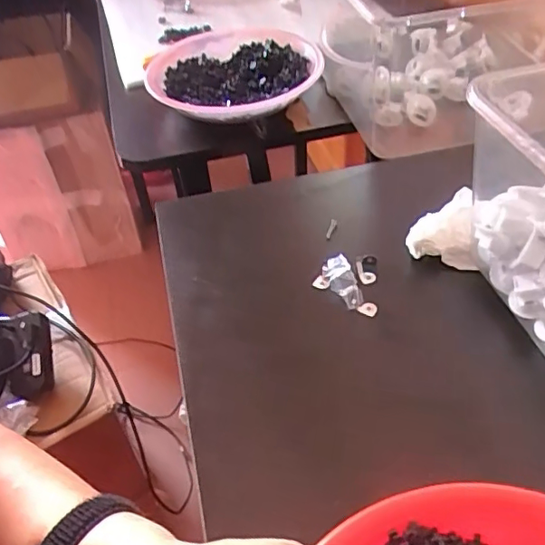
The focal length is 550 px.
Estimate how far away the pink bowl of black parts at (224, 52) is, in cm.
61.9
